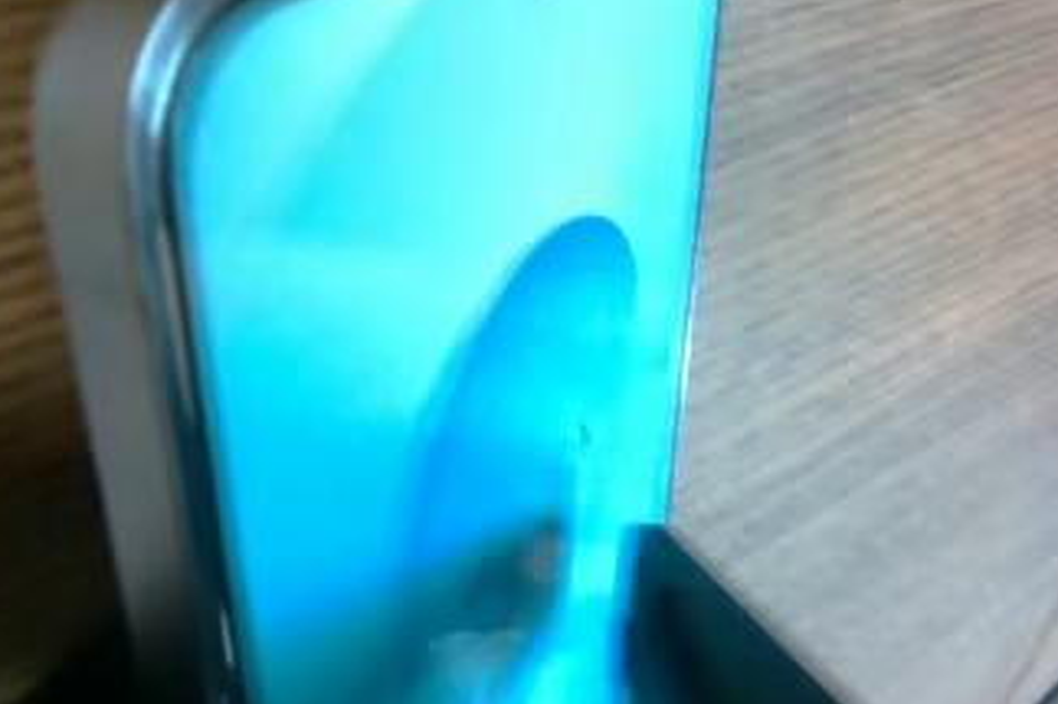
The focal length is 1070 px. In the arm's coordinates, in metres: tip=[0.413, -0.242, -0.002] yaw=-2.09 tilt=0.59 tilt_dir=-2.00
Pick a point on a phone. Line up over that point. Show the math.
Phone: pixel (375, 90)
Where the gripper would land: (420, 581)
Offset right in the picture ≈ -0.012 m
Offset up in the picture ≈ 0.052 m
Picture right, in the arm's axes = (cos(yaw), sin(yaw)) = (cos(-2.09), sin(-2.09)) = (-0.496, -0.868)
Picture up, in the arm's axes = (-sin(yaw), cos(yaw)) = (0.868, -0.496)
Move = offset right × picture right + offset up × picture up = -0.012 × (-0.496, -0.868) + 0.052 × (0.868, -0.496) = (0.051, -0.015) m
Target = tip + move = (0.413, -0.242) + (0.051, -0.015) = (0.464, -0.257) m
Length of the move = √(0.051² + (-0.015)²) = 0.053 m
Lined up before the move (within 0.02 m)? 0.053 ≥ 0.02, so no
